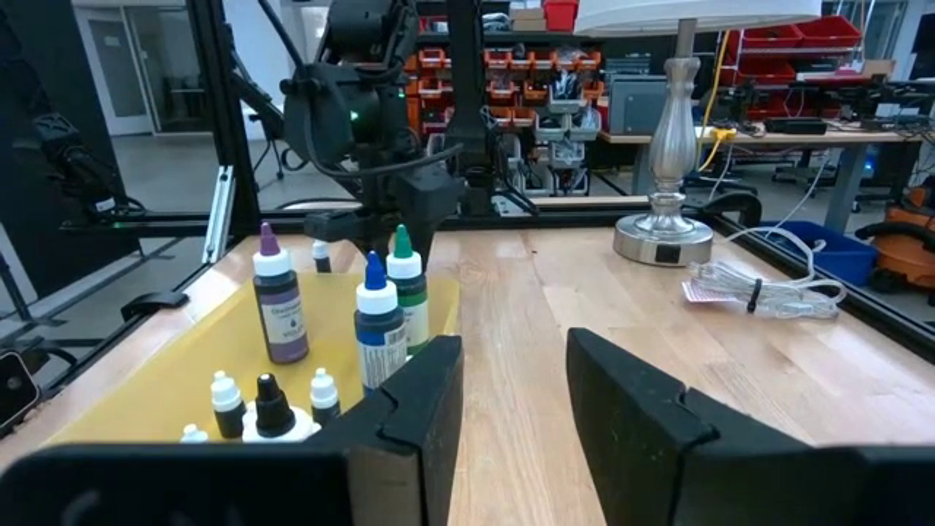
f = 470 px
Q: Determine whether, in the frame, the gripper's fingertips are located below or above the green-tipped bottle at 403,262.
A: In the frame, the gripper's fingertips are below the green-tipped bottle at 403,262.
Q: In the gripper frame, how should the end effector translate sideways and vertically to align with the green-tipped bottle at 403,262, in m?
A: Move 0.062 metres to the left and 0.069 metres down.
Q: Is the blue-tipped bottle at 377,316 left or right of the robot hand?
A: From what I can see, left.
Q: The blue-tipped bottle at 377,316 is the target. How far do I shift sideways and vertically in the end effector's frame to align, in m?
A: To line the gripper up with the blue-tipped bottle at 377,316 in its own frame, it should move 0.072 metres to the left and 0.086 metres down.
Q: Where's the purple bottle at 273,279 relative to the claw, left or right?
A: The answer is left.
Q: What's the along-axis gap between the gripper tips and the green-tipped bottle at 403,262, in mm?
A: 242 millimetres forward.
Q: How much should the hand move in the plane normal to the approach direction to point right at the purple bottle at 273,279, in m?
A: The sideways and vertical offset from the gripper's axis to the purple bottle at 273,279 is 0.167 metres to the left and 0.087 metres down.
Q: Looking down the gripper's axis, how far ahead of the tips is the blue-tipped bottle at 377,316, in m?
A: That'd be 0.185 metres.
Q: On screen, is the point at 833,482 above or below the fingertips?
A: In the photo, the point at 833,482 is below the fingertips.
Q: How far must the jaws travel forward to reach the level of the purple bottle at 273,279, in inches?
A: 9.8 inches.
